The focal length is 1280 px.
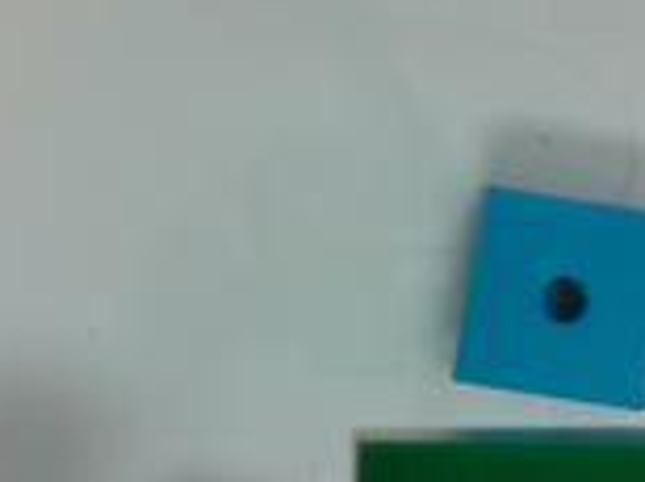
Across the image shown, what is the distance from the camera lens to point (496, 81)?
1.567 feet

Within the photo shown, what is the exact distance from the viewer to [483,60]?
478mm

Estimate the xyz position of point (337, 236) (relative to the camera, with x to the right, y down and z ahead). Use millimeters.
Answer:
(5, -2, 475)

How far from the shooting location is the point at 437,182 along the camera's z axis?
0.476m

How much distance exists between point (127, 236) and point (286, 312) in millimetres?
65

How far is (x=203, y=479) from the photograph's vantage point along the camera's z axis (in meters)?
0.472

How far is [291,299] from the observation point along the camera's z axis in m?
0.473

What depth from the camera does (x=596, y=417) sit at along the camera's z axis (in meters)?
0.475

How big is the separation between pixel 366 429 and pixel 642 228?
0.405 feet

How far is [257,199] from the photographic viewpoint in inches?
18.70

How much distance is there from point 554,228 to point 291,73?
11.2cm

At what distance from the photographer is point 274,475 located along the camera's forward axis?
1.549ft

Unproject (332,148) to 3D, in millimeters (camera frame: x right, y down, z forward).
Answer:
(4, -34, 476)

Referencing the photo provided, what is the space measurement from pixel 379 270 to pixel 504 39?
9.6 cm

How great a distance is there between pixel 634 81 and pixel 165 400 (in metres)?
0.209

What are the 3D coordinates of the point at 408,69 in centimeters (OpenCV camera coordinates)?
(3.2, -6.3, 47.7)

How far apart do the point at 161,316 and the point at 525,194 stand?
0.457 ft

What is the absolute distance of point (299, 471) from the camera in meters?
0.472
